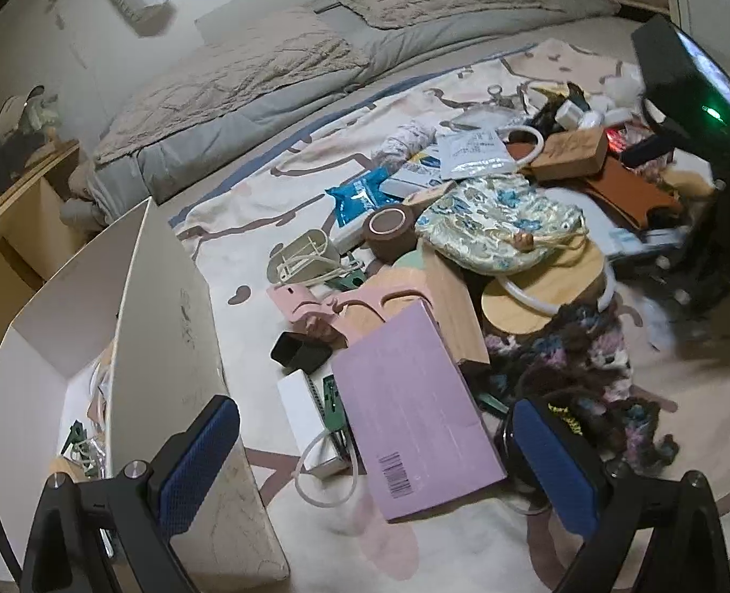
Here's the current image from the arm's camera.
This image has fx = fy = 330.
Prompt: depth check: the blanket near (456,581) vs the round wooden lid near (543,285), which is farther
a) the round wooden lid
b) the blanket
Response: a

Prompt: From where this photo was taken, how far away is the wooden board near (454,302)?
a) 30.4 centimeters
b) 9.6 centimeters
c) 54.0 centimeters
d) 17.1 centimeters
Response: d

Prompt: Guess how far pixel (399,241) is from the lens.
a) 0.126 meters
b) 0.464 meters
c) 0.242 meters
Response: c

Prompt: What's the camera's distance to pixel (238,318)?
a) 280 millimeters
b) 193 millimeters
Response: a

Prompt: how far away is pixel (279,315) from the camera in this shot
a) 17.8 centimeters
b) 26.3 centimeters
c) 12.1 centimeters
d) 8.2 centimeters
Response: b

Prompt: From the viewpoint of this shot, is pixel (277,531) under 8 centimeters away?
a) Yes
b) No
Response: b

